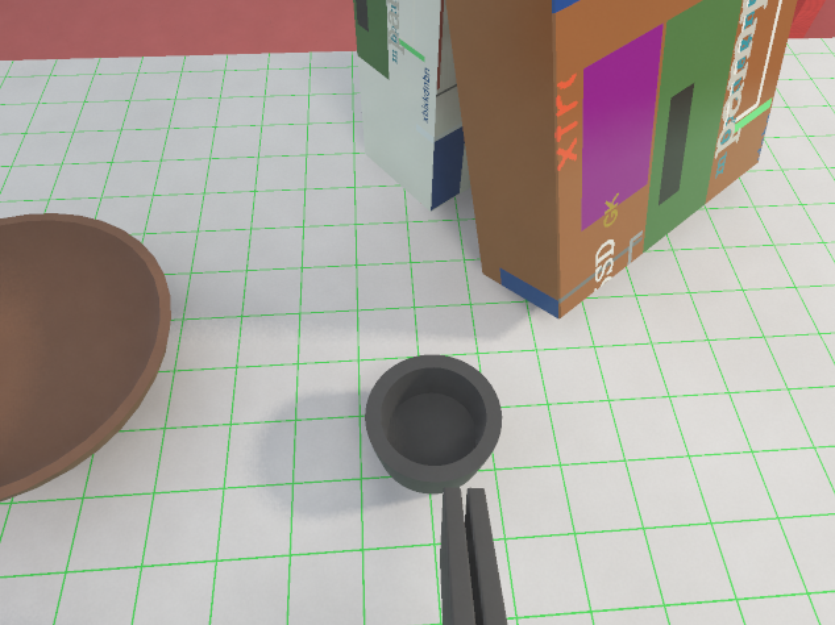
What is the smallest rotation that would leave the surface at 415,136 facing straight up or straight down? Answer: 90°
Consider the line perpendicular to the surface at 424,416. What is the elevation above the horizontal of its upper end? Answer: 90°
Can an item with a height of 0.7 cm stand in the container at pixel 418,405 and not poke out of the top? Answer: yes
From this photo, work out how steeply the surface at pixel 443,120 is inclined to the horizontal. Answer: 90°
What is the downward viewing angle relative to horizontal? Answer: 57°
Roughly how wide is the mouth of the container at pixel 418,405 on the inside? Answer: 2.9 cm
